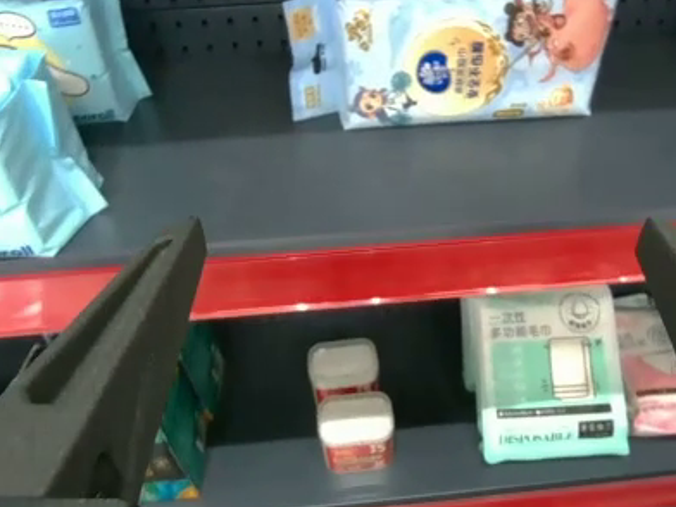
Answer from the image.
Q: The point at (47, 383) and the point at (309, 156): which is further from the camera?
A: the point at (309, 156)
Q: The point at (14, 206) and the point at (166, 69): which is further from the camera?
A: the point at (166, 69)
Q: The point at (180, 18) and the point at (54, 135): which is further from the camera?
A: the point at (180, 18)
